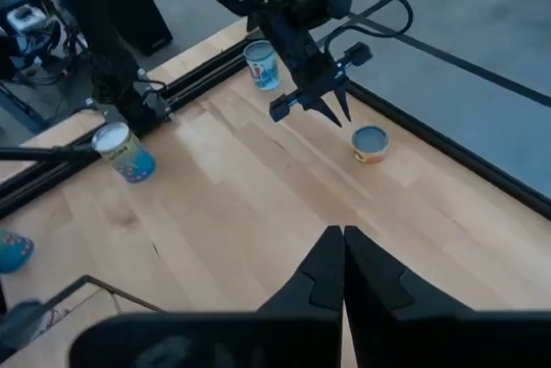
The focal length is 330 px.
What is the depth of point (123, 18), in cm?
231.2
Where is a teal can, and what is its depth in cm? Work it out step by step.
Position in the image: (11, 245)
Endpoints: (11, 231), (11, 271)
Apparent size = 271 − 231 = 40 px
Physical size ≈ 6.9 cm
Distance = focal length × physical size ÷ apparent size = 330 × 6.9 ÷ 40 = 56.9 cm
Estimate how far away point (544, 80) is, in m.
1.78
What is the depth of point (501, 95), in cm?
177.0
